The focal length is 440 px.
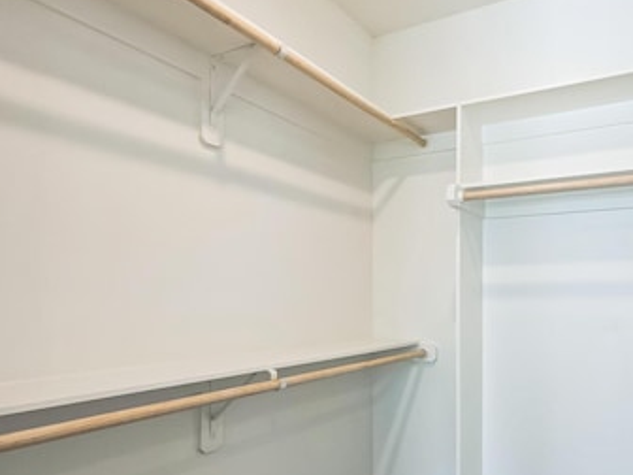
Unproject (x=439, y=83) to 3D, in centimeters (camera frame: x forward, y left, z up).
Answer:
(231, -66, 77)

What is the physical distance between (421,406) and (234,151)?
150 centimetres

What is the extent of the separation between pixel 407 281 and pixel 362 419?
31.0 inches

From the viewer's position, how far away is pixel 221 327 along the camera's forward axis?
1715mm

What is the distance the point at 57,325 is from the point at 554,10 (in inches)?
88.4

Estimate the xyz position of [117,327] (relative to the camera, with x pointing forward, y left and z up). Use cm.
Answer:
(146, 55, -28)

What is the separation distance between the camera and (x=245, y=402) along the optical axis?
68.7 inches

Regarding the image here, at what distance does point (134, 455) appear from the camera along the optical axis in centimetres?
144

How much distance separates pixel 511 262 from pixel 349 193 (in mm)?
904

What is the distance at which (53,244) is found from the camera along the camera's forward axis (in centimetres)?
138

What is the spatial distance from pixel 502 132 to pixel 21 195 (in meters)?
1.82

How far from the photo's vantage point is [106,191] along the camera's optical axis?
59.1 inches

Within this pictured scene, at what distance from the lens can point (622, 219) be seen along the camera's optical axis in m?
1.68

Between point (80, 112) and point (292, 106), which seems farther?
point (292, 106)

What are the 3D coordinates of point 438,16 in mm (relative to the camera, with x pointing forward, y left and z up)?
(2325, -650, 1099)

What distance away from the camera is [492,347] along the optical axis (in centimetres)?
198

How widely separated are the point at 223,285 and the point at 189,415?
47 cm

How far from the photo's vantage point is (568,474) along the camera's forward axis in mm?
1669

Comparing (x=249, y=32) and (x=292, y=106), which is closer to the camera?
(x=249, y=32)

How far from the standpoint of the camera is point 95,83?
153 cm

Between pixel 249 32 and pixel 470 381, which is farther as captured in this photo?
pixel 470 381
